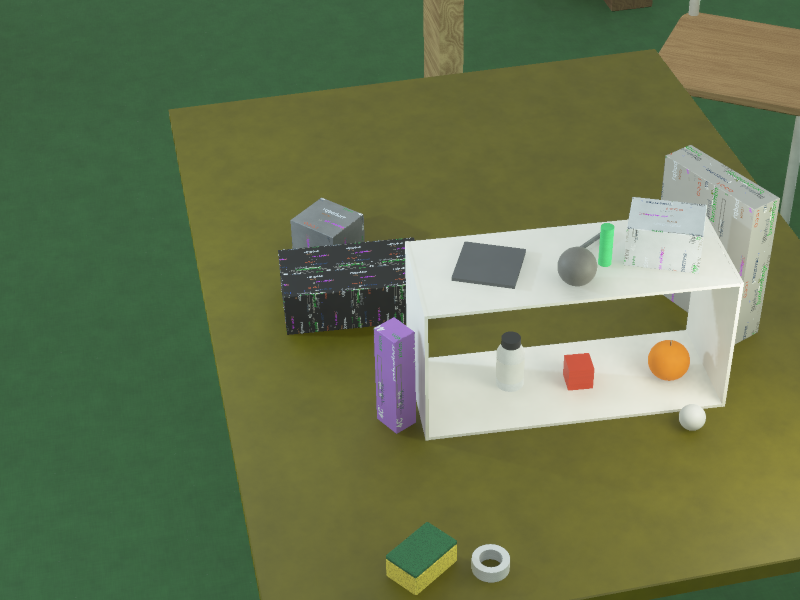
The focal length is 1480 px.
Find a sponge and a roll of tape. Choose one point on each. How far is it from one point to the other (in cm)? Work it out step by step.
Sponge: at (421, 558), depth ≈ 196.7 cm
Roll of tape: at (490, 571), depth ≈ 197.4 cm
Difference in the image plane ≈ 9.4 cm
Depth difference = 197.4 - 196.7 = 0.7 cm
Distance = sqrt(difference in the image plane^2 + depth difference^2) = sqrt(9.4^2 + 0.7^2) = 9.4 cm
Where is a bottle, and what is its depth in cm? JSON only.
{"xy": [510, 363], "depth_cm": 224.9}
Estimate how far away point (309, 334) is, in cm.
241.3
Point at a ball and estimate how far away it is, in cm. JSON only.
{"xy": [692, 417], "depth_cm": 218.8}
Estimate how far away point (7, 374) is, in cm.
362.7
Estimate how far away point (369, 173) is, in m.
2.796
